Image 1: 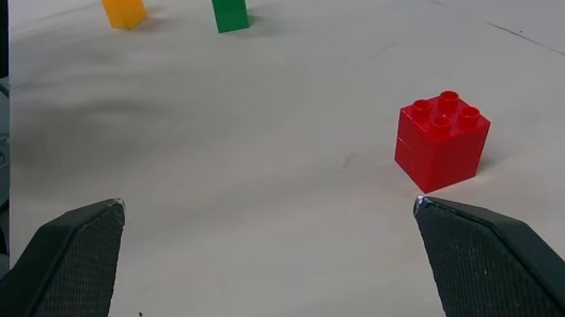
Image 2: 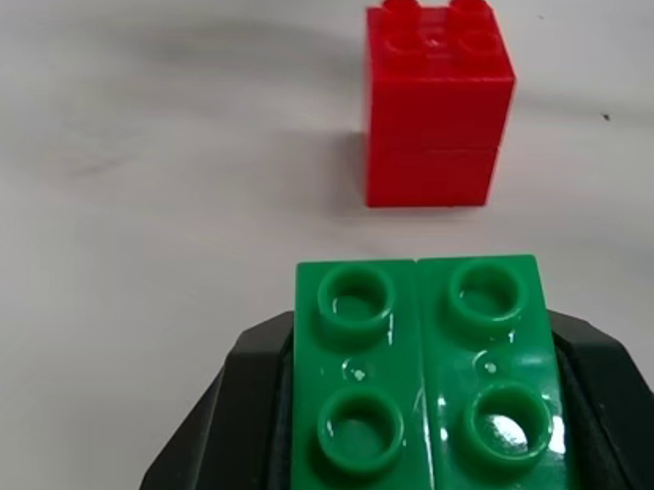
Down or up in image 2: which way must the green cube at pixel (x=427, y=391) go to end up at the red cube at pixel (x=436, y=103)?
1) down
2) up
2) up

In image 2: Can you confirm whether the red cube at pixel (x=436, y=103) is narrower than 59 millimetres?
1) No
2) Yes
2) Yes

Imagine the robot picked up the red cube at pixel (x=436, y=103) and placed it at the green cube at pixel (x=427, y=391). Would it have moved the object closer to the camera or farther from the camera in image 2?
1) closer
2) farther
1) closer

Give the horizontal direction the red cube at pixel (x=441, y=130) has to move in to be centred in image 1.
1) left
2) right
1) left

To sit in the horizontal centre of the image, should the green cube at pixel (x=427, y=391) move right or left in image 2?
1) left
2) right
1) left

